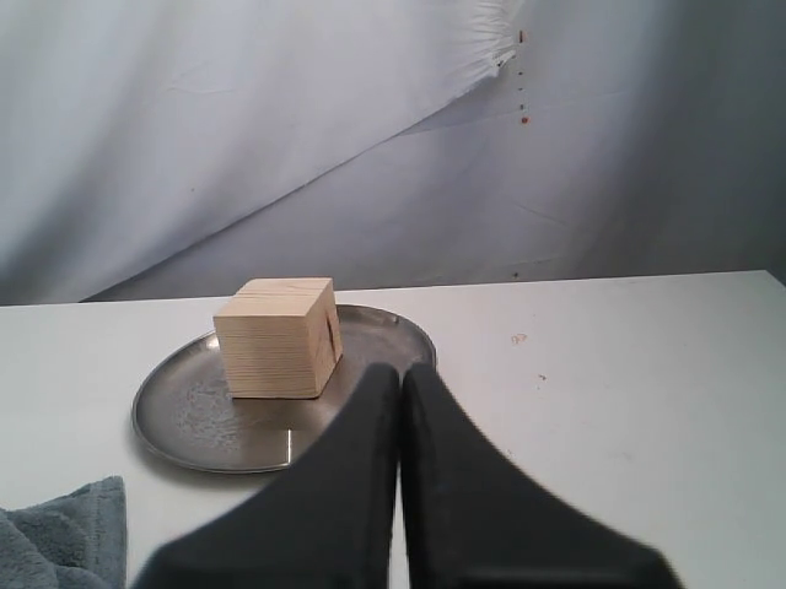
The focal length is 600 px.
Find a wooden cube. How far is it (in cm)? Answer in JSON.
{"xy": [279, 338], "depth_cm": 49.1}
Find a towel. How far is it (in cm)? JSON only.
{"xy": [60, 539], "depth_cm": 32.8}
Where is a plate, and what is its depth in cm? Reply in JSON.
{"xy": [184, 410], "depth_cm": 51.2}
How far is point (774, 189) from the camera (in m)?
0.87
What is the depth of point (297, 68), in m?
0.85
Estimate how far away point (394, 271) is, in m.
0.99
